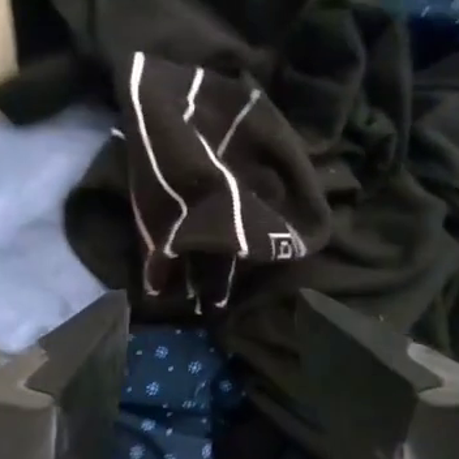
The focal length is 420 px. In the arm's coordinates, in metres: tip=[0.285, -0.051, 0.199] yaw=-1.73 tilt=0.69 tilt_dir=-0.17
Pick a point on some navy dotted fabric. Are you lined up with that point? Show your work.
Navy dotted fabric: at (170, 390)
Where the gripper would land if lowered straight down: (194, 334)
Error right in the image ≈ -0.010 m
Error up in the image ≈ -0.022 m
Image right, in the arm's axes = (cos(yaw), sin(yaw)) = (cos(-1.73), sin(-1.73)) = (-0.159, -0.987)
Image up, in the arm's axes = (-sin(yaw), cos(yaw)) = (0.987, -0.159)
Move = error right * image right + error up * image up = -0.010 * (-0.159, -0.987) + (-0.022) * (0.987, -0.159) = (-0.020, 0.013) m
New position = tip + move = (0.285, -0.051) + (-0.020, 0.013) = (0.265, -0.038) m
Length of the move = sqrt((-0.020)^2 + 0.013^2) = 0.024 m
Lined up (within 0.02 m)? 0.024 >= 0.02, so no
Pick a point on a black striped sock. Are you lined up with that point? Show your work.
Black striped sock: at (210, 170)
Where the gripper would land if lowered straight down: (194, 334)
Error right in the image ≈ 0.001 m
Error up in the image ≈ 0.042 m
Image right, in the arm's axes = (cos(yaw), sin(yaw)) = (cos(-1.73), sin(-1.73)) = (-0.159, -0.987)
Image up, in the arm's axes = (-sin(yaw), cos(yaw)) = (0.987, -0.159)
Move = error right * image right + error up * image up = 0.001 * (-0.159, -0.987) + 0.042 * (0.987, -0.159) = (0.041, -0.008) m
New position = tip + move = (0.285, -0.051) + (0.041, -0.008) = (0.326, -0.059) m
Length of the move = sqrt(0.041^2 + (-0.008)^2) = 0.042 m
Lined up (within 0.02 m)? 0.042 >= 0.02, so no
